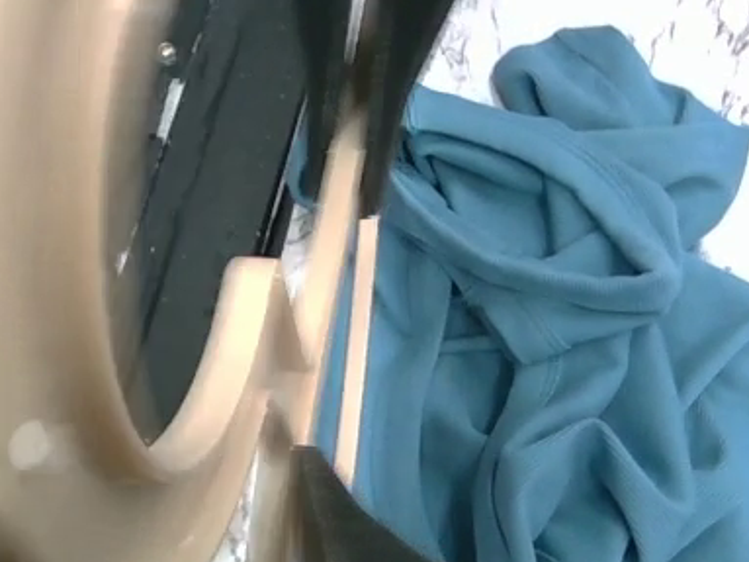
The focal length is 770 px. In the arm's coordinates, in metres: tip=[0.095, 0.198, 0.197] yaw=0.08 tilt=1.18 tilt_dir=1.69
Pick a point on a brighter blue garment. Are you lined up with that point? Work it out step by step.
Brighter blue garment: at (599, 414)
Going straight down, the gripper lands at: (298, 541)
Gap right in the image ≈ 0.117 m
Gap up in the image ≈ 0.042 m
Image right, in the arm's axes = (cos(yaw), sin(yaw)) = (cos(0.08), sin(0.08)) = (0.997, 0.080)
Image up, in the arm's axes = (-sin(yaw), cos(yaw)) = (-0.080, 0.997)
Move = gap right × image right + gap up × image up = 0.117 × (0.997, 0.080) + 0.042 × (-0.080, 0.997) = (0.113, 0.051) m
New position = tip + move = (0.095, 0.198) + (0.113, 0.051) = (0.208, 0.249) m
Length of the move = √(0.113² + 0.051²) = 0.124 m
Lined up (within 0.02 m)? 0.124 ≥ 0.02, so no
